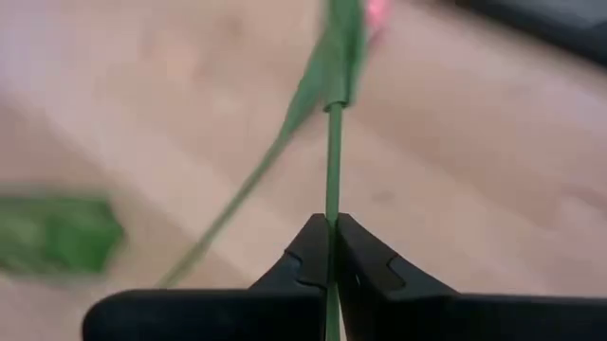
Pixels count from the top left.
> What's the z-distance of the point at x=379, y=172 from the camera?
Depth: 24.1 centimetres.
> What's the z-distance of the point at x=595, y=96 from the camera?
Depth: 25.4 centimetres.
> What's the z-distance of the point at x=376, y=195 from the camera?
Depth: 23.4 centimetres.
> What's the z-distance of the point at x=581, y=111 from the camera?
Depth: 25.0 centimetres.
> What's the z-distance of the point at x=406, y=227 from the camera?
Depth: 22.3 centimetres.
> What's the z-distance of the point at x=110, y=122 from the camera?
Depth: 27.4 centimetres.
